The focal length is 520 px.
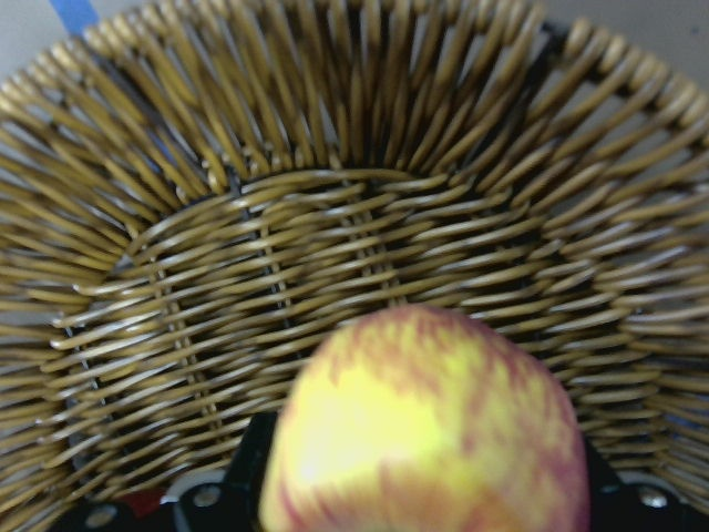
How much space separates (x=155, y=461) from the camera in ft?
0.631

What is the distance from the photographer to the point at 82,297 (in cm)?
18.3

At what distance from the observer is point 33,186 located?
165 millimetres

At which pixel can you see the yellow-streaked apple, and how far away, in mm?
[428,432], 99 mm

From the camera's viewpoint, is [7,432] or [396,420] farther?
[7,432]

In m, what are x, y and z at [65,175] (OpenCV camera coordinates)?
(-0.096, -0.029, 0.166)

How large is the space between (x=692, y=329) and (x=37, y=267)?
0.703 ft

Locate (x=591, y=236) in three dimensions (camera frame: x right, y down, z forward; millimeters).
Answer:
(74, -10, 170)

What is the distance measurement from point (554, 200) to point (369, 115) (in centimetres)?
6.6

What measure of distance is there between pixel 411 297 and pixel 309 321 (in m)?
0.037

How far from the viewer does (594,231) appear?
168 mm

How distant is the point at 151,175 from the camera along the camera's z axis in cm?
17.1

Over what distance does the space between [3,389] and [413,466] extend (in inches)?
6.22

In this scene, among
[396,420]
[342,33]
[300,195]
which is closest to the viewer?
[396,420]

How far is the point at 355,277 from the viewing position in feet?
0.587

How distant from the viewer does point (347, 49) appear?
15.4 cm

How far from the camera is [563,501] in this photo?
0.102m
